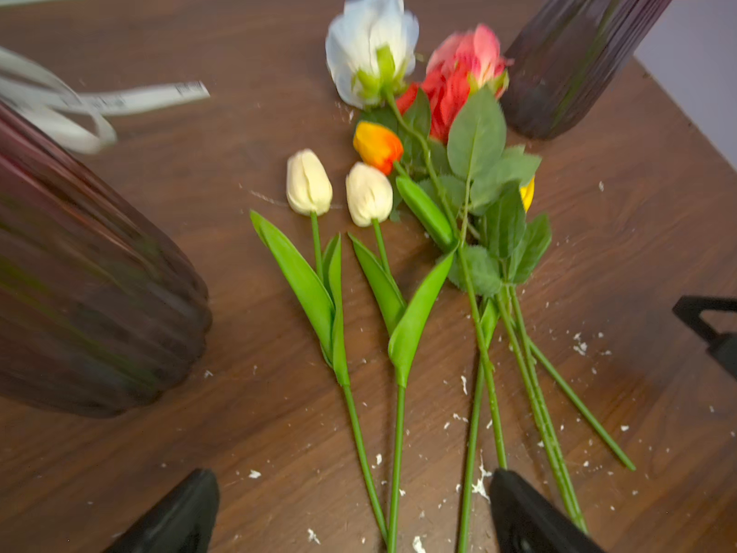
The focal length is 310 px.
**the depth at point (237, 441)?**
about 7.1in

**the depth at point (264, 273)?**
about 8.9in

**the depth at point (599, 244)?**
about 13.0in

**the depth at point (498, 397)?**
about 9.4in

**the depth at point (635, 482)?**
about 9.7in

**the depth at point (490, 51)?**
about 11.8in

